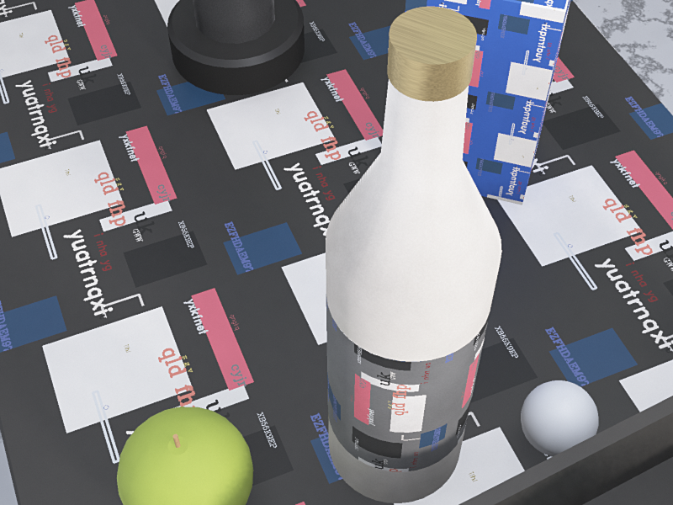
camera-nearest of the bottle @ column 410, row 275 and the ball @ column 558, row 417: the bottle
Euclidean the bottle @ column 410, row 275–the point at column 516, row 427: 0.220 metres
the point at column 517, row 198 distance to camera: 0.688 metres
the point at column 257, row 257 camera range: 0.666 metres
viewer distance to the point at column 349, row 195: 0.426 metres
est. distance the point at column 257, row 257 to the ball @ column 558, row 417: 0.226 metres
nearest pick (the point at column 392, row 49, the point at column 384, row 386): the point at column 392, row 49
